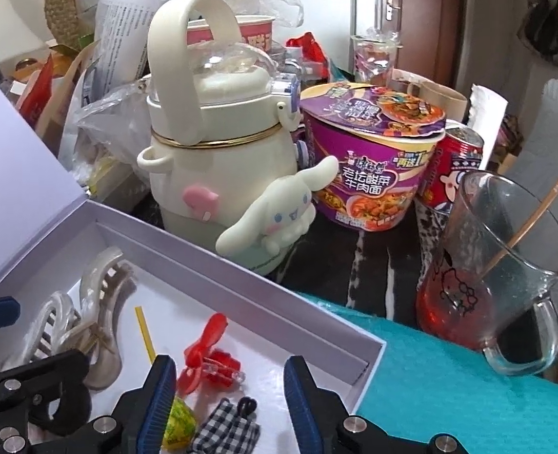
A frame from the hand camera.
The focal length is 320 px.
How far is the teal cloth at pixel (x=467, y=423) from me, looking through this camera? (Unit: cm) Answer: 14.1 cm.
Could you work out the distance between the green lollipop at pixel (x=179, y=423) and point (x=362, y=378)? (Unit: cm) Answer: 9.1 cm.
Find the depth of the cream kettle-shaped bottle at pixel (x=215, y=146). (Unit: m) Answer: 0.157 m.
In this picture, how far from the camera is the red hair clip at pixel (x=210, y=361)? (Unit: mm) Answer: 151 mm.
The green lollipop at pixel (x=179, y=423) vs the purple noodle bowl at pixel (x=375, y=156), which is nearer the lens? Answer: The green lollipop.
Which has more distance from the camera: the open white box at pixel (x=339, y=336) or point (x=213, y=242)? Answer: Point (x=213, y=242).
